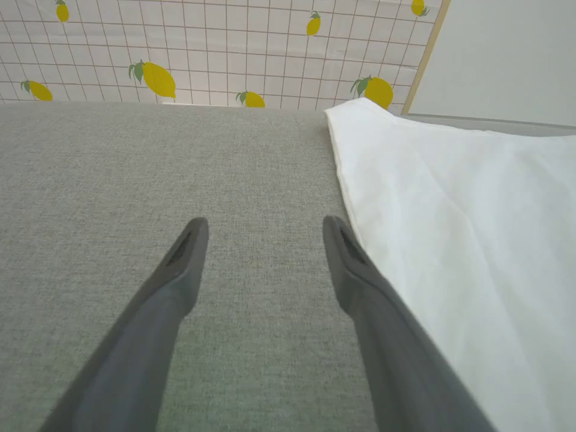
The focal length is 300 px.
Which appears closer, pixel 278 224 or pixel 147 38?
pixel 278 224

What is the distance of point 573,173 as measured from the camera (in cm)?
25.4

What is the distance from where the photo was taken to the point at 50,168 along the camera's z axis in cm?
19.8

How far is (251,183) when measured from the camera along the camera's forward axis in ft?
0.67

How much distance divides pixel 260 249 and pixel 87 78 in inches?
33.49

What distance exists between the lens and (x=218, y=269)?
153 millimetres

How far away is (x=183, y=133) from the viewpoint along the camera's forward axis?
0.25 m

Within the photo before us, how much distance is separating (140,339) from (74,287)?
10.3 cm

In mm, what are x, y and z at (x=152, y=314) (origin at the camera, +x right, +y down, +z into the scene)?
(-33, 24, 70)

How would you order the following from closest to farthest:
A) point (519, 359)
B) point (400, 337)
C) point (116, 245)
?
1. point (400, 337)
2. point (519, 359)
3. point (116, 245)

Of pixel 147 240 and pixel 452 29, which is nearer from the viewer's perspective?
pixel 147 240

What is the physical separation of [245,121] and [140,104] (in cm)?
12.8

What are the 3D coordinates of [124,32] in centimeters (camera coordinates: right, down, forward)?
(-39.4, -44.7, 64.9)

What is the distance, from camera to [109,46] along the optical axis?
667 mm

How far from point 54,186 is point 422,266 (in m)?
0.24

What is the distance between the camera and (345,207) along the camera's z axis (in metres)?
0.20

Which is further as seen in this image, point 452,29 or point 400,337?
point 452,29

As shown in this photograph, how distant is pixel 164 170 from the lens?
208 mm

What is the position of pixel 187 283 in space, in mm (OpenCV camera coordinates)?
(-29, 20, 84)

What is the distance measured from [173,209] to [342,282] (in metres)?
0.13

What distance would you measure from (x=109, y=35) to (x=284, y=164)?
72.7 cm

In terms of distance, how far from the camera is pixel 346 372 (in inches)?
4.93

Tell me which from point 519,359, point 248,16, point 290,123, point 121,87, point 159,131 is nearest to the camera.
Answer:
point 519,359
